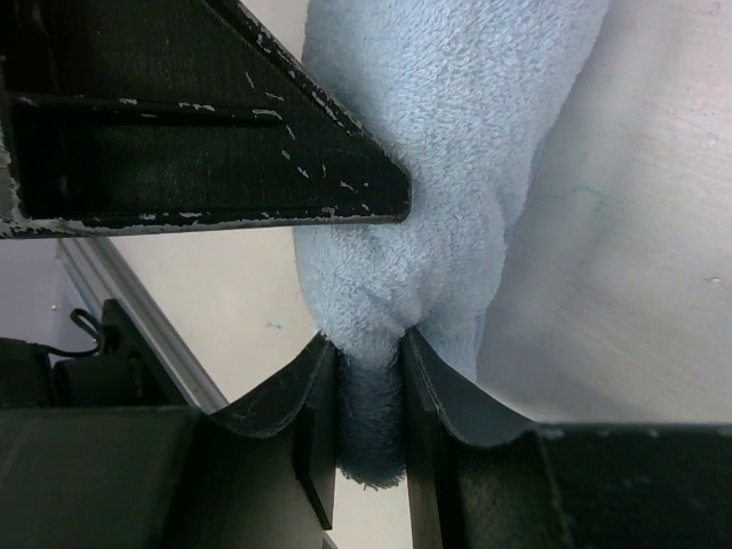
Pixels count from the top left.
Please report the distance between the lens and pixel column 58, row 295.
23.5 inches.

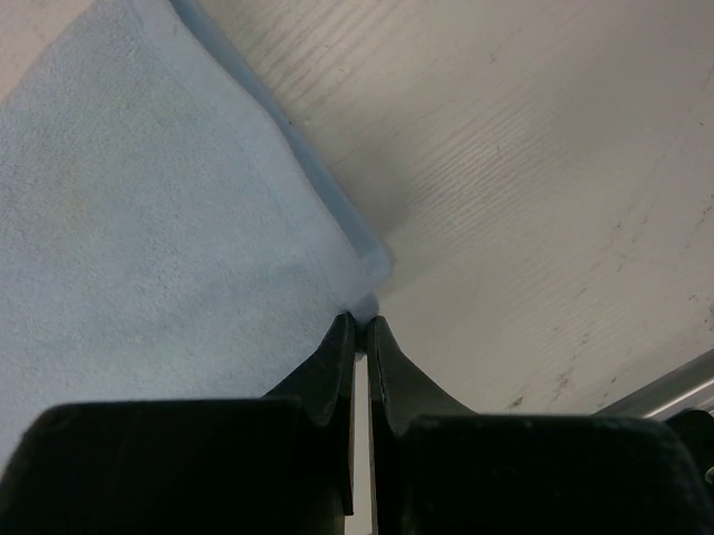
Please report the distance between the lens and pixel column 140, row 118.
6.7 inches.

